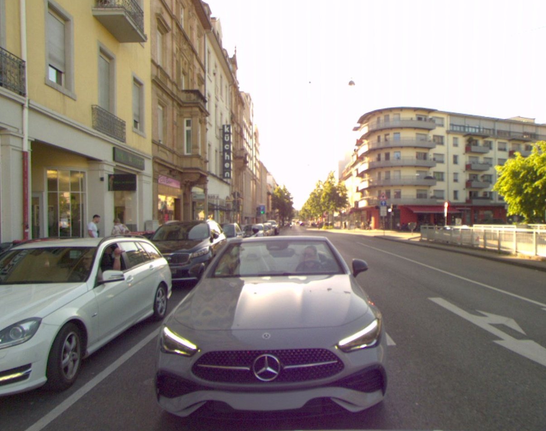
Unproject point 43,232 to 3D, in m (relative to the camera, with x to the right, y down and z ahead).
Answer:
(-7.39, 0.57, 13.91)

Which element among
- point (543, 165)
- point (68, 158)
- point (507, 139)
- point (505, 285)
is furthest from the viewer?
point (507, 139)

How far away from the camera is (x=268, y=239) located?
32062 mm

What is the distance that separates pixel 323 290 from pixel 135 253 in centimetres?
369

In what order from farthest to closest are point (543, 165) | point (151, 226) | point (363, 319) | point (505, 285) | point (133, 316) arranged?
point (543, 165), point (151, 226), point (505, 285), point (133, 316), point (363, 319)

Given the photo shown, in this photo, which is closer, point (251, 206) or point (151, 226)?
point (151, 226)

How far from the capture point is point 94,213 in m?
14.8

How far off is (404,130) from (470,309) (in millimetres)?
56902

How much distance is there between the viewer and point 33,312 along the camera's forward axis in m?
4.19

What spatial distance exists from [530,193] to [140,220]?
2825 centimetres

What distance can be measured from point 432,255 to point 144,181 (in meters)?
13.3

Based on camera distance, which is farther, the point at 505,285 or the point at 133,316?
the point at 505,285

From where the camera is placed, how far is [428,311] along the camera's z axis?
7.22 meters

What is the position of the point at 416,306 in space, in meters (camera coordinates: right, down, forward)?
(2.76, 1.74, 7.66)

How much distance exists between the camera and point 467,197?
63.9 meters

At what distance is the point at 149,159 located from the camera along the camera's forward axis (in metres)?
19.0

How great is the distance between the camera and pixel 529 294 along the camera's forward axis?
8938 mm

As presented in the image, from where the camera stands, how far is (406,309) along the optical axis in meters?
7.44

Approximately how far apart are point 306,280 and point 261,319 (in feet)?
6.55

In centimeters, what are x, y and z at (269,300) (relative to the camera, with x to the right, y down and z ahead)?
(-2, 79, 382)

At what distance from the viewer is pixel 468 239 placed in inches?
793

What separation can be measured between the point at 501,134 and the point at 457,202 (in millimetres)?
15812

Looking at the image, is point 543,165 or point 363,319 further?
point 543,165
